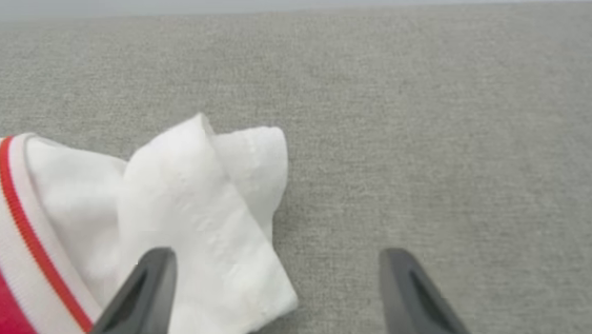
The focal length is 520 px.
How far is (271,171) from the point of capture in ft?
0.563

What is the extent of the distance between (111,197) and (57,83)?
0.170 metres

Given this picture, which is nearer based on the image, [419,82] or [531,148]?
[531,148]

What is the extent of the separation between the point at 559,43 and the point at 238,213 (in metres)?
0.243

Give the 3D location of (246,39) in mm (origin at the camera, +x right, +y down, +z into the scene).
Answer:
(-30, -77, 324)

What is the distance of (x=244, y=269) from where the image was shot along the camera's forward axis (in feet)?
0.488

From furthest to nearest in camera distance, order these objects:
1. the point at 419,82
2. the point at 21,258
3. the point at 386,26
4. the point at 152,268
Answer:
1. the point at 386,26
2. the point at 419,82
3. the point at 21,258
4. the point at 152,268

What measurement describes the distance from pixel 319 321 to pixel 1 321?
0.316 ft

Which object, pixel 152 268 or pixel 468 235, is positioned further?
pixel 468 235

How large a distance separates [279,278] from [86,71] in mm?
205

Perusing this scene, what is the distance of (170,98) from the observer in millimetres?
268

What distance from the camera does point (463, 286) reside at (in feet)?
0.587

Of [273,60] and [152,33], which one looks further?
[152,33]

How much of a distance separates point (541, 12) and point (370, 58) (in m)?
0.132

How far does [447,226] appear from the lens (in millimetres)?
199

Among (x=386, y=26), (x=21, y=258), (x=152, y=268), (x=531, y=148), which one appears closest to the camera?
(x=152, y=268)

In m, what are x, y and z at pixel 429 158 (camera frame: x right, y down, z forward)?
(0.058, -0.003, 0.228)

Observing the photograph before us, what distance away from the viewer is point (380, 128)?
0.245 metres

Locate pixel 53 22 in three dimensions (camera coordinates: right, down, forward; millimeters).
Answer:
(-172, -102, 371)

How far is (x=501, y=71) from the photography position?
28.2cm

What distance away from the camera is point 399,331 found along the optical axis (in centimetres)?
9.0

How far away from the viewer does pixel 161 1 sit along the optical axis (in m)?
0.528

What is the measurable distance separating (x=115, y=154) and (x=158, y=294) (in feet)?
0.521
